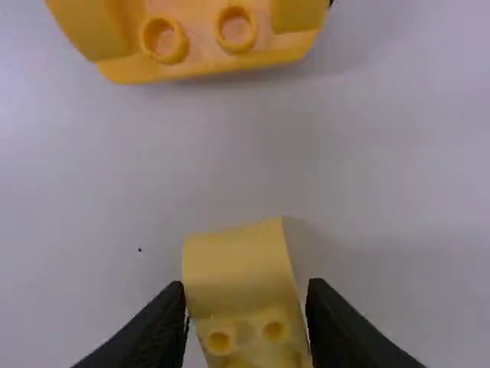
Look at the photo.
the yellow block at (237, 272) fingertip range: 18 mm
